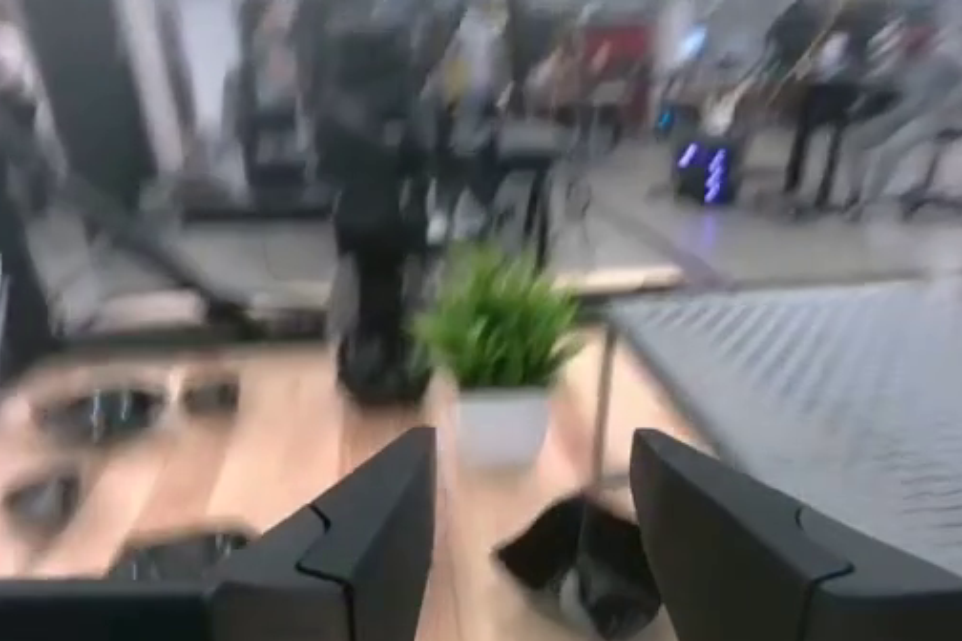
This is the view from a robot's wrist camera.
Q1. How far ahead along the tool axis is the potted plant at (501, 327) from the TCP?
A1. 11.8 inches

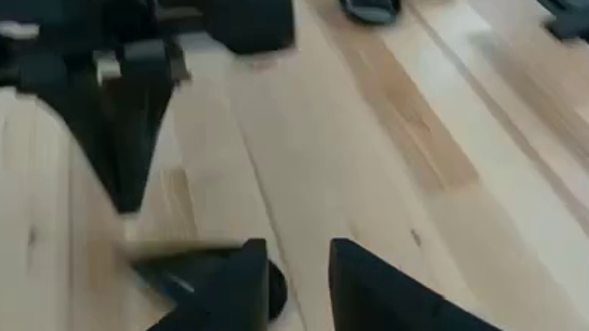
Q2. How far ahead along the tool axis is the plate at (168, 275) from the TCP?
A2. 5.6 inches

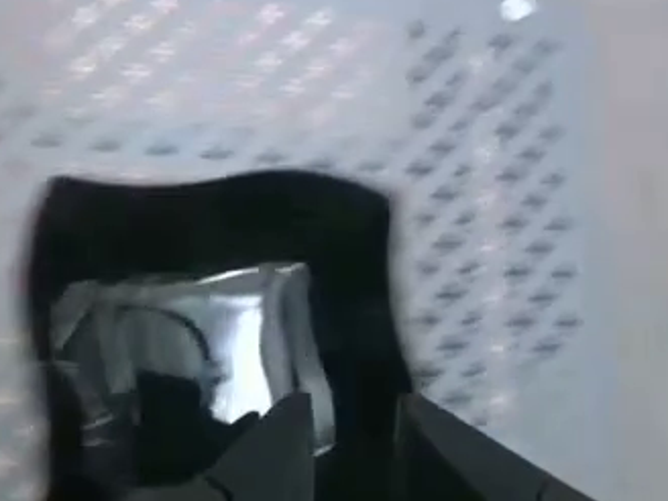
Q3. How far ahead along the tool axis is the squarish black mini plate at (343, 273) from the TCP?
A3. 3.2 inches

